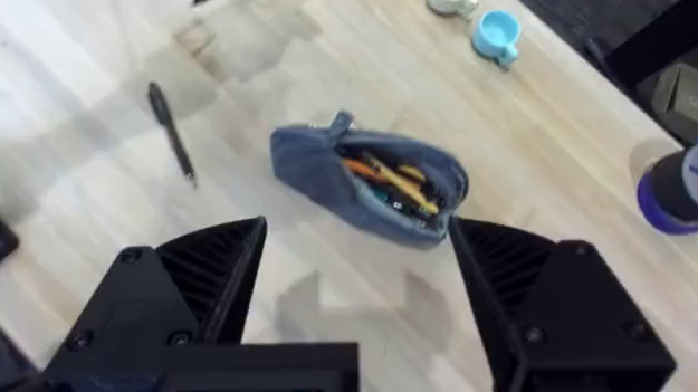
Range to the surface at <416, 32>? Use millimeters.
It's about 567 mm away.
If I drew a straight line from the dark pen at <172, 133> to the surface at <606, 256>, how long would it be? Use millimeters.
My estimate is 574 mm.
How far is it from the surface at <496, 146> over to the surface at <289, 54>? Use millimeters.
The distance is about 302 mm.
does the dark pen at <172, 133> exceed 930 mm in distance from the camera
no
